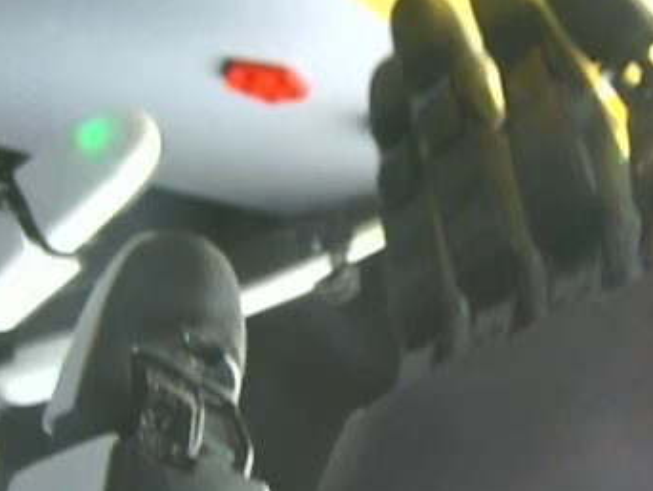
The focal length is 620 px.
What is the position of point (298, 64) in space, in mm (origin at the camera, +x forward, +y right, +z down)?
(350, -15, -101)

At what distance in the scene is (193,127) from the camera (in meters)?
0.48

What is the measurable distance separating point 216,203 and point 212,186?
0.197 ft

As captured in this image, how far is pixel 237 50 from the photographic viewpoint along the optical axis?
1.131ft

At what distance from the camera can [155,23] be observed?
325 millimetres

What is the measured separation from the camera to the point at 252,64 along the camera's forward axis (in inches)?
14.05

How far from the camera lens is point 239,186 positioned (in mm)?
650

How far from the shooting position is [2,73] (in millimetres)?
416

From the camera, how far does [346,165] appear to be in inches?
21.11

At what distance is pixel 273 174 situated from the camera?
59.1 cm

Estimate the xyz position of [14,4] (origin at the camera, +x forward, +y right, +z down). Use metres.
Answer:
(0.325, -0.147, -0.116)

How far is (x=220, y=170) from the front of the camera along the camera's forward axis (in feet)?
1.95

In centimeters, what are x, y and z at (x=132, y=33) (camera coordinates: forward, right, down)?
(33.9, -9.7, -10.9)
